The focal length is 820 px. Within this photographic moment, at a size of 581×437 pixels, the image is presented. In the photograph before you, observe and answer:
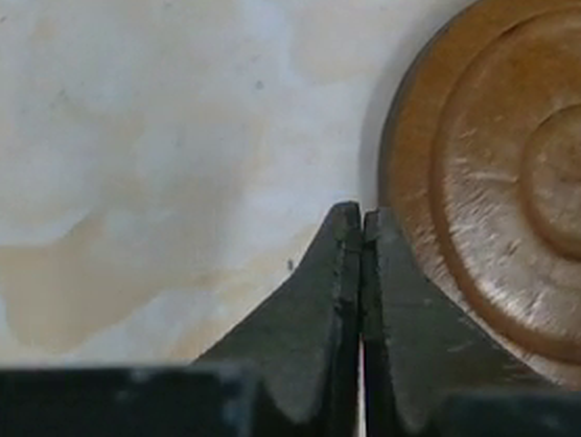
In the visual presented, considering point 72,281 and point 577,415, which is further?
point 72,281

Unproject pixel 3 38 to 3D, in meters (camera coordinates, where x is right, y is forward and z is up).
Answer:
(-0.066, 0.189, 0.041)

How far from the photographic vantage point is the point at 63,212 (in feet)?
0.63

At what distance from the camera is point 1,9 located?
0.19 m

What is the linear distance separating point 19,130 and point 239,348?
12.3 cm

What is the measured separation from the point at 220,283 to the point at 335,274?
9.2 cm

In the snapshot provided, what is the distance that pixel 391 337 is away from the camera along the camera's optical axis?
0.291 feet

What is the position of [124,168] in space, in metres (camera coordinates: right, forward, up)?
(-0.038, 0.194, 0.012)

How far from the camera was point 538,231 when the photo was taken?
205 millimetres

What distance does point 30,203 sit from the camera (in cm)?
19.2

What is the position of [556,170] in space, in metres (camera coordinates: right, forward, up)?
(0.068, 0.204, 0.012)

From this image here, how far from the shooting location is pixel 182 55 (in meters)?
0.20

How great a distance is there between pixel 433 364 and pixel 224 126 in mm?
126

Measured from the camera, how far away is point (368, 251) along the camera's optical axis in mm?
121

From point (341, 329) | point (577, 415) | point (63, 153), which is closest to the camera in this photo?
point (577, 415)

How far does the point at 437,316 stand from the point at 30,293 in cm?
12.4

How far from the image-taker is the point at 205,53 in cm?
19.5

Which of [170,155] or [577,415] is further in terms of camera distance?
[170,155]

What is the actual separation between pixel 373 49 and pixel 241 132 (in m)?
0.04

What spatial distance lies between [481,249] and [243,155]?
0.207 ft

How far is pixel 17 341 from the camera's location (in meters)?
0.19

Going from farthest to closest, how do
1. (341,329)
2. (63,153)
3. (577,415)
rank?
(63,153)
(341,329)
(577,415)

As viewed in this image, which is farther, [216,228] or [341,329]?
[216,228]
